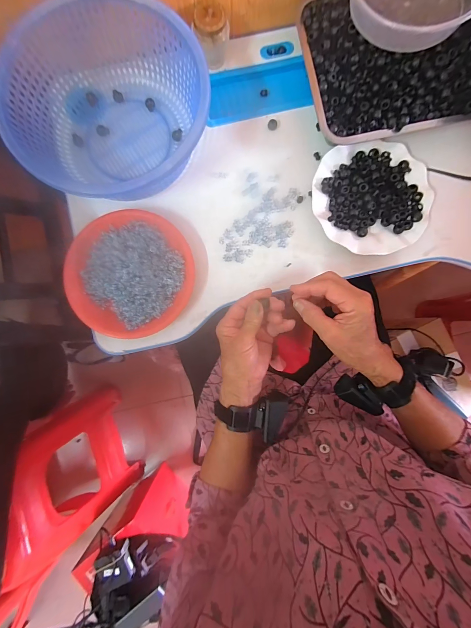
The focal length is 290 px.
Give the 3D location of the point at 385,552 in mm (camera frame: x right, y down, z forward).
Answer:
(120, 190, 227)

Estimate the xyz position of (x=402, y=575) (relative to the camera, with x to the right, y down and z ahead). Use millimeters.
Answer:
(122, 192, 209)

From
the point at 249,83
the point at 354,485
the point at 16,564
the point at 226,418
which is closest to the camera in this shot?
the point at 354,485

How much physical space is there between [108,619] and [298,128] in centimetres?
110.9

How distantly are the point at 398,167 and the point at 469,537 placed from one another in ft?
1.554

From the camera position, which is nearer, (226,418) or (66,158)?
(226,418)

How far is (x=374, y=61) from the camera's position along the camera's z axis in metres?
0.420

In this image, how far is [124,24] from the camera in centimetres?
41.4

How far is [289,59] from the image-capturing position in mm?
489

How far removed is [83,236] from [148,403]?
0.788 metres

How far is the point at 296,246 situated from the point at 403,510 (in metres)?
0.357

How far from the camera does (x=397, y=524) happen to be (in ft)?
0.835

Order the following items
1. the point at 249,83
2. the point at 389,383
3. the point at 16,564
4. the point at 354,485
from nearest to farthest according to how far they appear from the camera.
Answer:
the point at 354,485 → the point at 389,383 → the point at 249,83 → the point at 16,564

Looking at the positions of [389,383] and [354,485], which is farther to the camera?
[389,383]

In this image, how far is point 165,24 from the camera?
0.387 m

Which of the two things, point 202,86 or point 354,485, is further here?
point 202,86

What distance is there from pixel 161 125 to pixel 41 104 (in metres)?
0.175

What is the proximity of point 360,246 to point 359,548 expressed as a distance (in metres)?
0.377

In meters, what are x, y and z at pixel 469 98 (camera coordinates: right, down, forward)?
(0.350, -0.322, 0.426)

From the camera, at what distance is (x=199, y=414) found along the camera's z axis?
54.0 cm

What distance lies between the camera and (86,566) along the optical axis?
2.362 ft

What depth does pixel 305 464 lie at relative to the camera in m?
0.356

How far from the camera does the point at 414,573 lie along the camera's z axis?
21.0 centimetres
